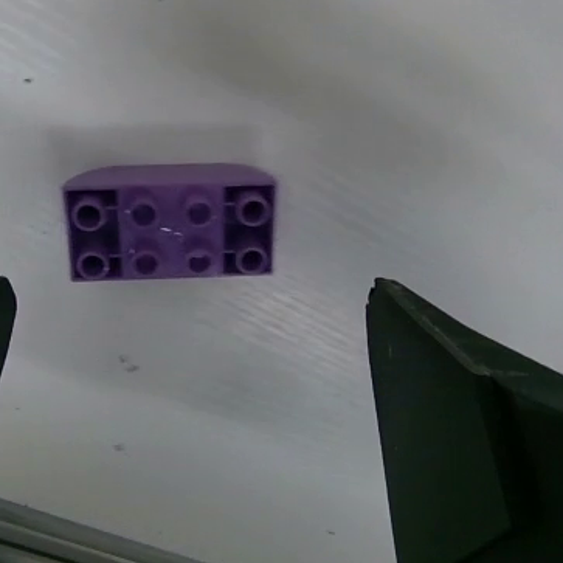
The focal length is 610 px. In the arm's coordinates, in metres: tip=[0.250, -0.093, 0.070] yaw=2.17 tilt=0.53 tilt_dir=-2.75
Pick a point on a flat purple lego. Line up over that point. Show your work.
Flat purple lego: at (171, 230)
Spot straight below the gripper: (165, 240)
Gap right in the picture ≈ 0.001 m
Gap up in the picture ≈ 0.003 m
Picture right, in the arm's axes = (cos(yaw), sin(yaw)) = (cos(2.17), sin(2.17)) = (-0.564, 0.826)
Picture up, in the arm's axes = (-sin(yaw), cos(yaw)) = (-0.826, -0.564)
Move = gap right × picture right + gap up × picture up = 0.001 × (-0.564, 0.826) + 0.003 × (-0.826, -0.564) = (-0.003, -0.001) m
New position = tip + move = (0.250, -0.093) + (-0.003, -0.001) = (0.247, -0.094) m
Length of the move = √((-0.003)² + (-0.001)²) = 0.003 m
Already lined up (within 0.02 m)? 0.003 < 0.02, so yes
